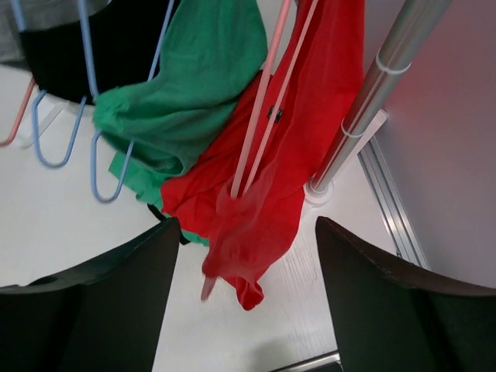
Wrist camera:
Hey, is the dark cloth at [126, 29] within 50 centimeters of your fingertips right now? Return a boolean. True
Left/right offset of the grey garment at [43, 15] with respect to the end effector? No need to be exact. 18 centimeters left.
